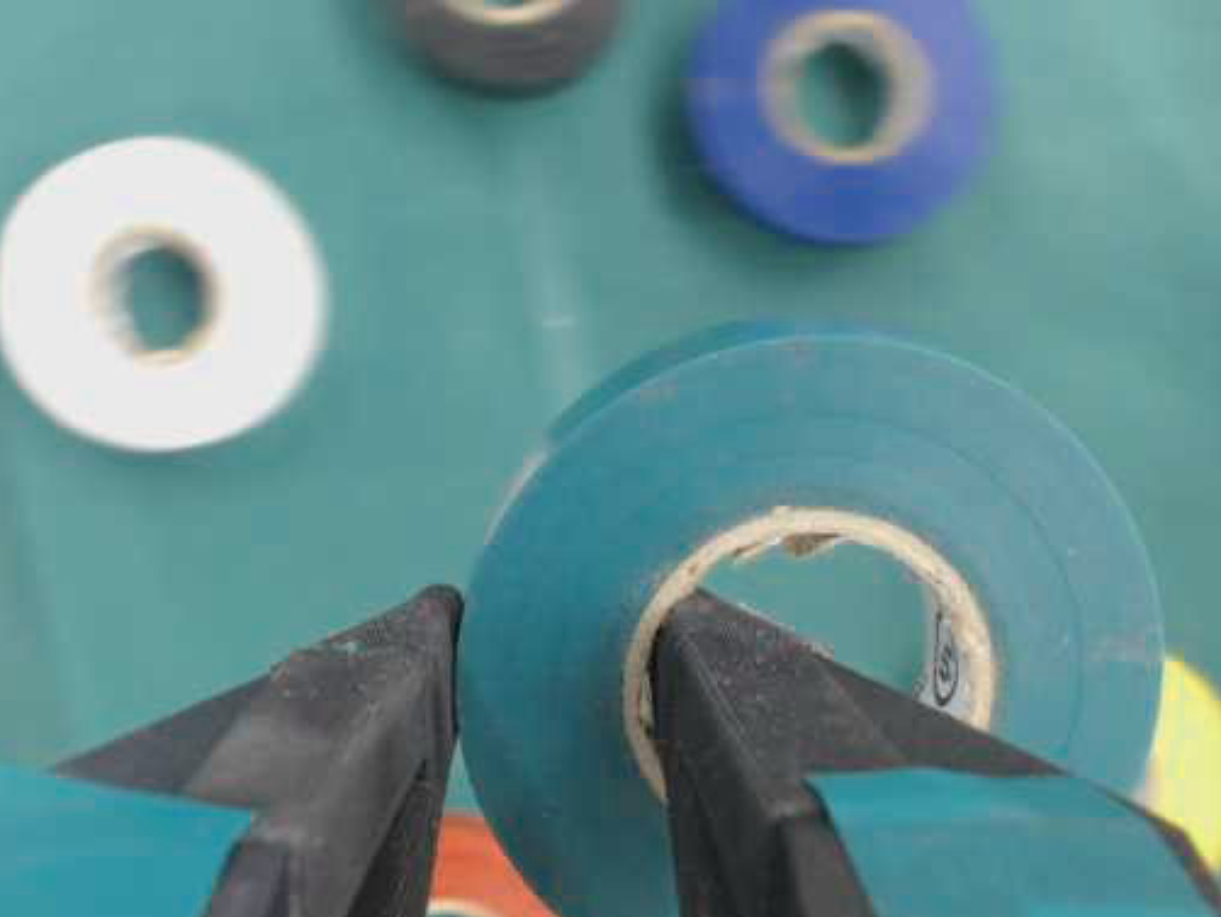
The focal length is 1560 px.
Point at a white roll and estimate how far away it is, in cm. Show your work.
Location: (132, 195)
Edge pixels: (7, 359), (305, 231)
Size in the image = √((305 - 7)² + (359 - 231)²) = 324 px
True size ≈ 8.2 cm
Depth = focal length × true size / size in the image = 1560 × 8.2 / 324 = 39.5 cm
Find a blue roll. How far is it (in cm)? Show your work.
Location: (823, 193)
Edge pixels: (691, 121), (991, 121)
Size in the image = 991 - 691 = 300 px
True size ≈ 7.5 cm
Depth = focal length × true size / size in the image = 1560 × 7.5 / 300 = 39.0 cm
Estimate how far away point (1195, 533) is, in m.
0.415
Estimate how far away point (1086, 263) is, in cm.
41.2
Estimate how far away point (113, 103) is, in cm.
40.8
